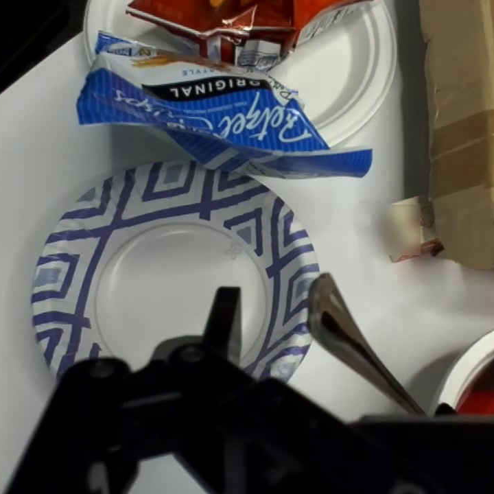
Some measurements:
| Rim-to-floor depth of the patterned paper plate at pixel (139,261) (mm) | 34mm |
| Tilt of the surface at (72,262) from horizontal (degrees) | 60 deg |
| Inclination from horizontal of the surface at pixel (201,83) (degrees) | 17 deg |
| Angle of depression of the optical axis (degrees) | 68 deg |
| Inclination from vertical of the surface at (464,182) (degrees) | 39 deg |
